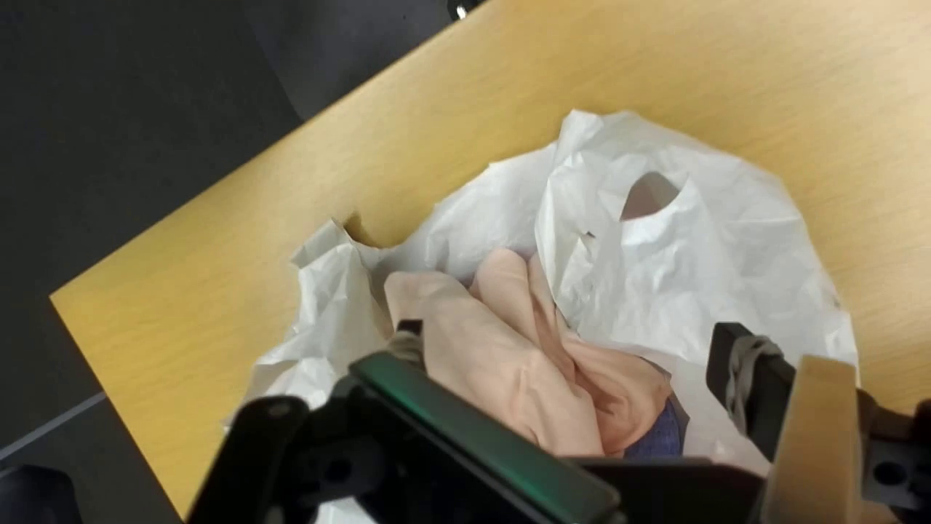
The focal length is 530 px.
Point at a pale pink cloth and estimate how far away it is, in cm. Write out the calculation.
Pixel: (528, 368)
Opposite edges: (435, 272), (625, 448)
Span in pixels = sqrt((625 - 435)^2 + (448 - 272)^2) = 259 px
Real span ≈ 17.2 cm
Distance = focal length * real span / span in pixels = 530 * 17.2 / 259 = 35.2 cm
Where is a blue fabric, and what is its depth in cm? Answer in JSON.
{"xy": [660, 442], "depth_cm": 35.6}
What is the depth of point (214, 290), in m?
0.468
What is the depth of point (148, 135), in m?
1.649
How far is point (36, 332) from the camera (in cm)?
198.4
